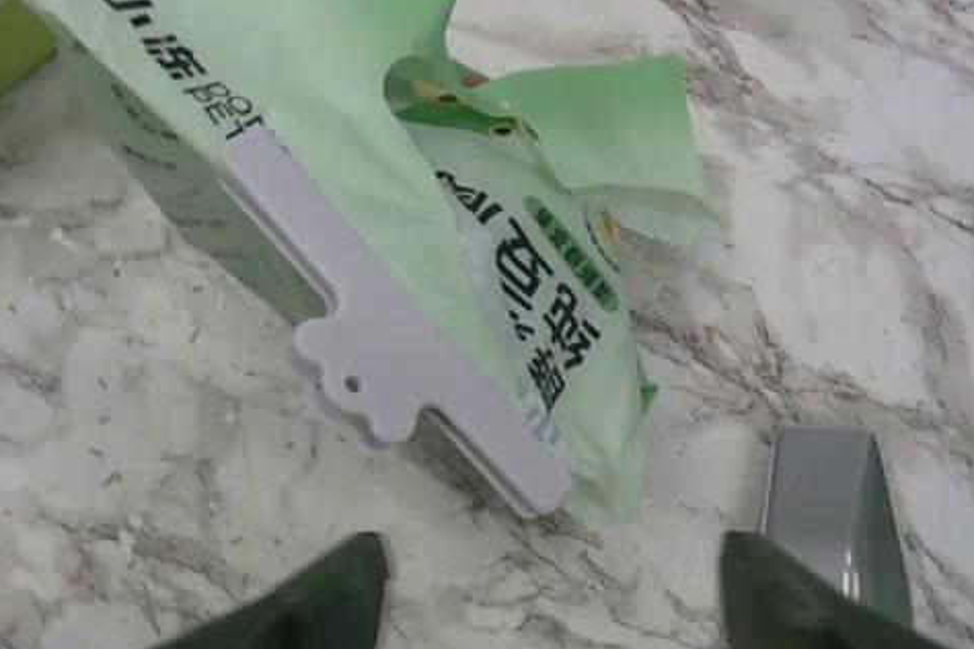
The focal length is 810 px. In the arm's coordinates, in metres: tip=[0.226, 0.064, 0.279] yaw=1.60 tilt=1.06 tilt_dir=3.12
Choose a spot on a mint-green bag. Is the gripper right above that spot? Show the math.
Mint-green bag: pixel (192, 50)
Spot straight below the gripper: (519, 576)
Error right in the image ≈ -0.103 m
Error up in the image ≈ 0.151 m
Image right, in the arm's axes = (cos(yaw), sin(yaw)) = (cos(1.60), sin(1.60)) = (-0.029, 1.000)
Image up, in the arm's axes = (-sin(yaw), cos(yaw)) = (-1.000, -0.029)
Move = error right × image right + error up × image up = -0.103 × (-0.029, 1.000) + 0.151 × (-1.000, -0.029) = (-0.148, -0.107) m
Goal = tip + move = (0.226, 0.064) + (-0.148, -0.107) = (0.078, -0.043) m
Distance to move = √((-0.148)² + (-0.107)²) = 0.183 m
Lined up (within 0.02 m)? 0.183 ≥ 0.02, so no
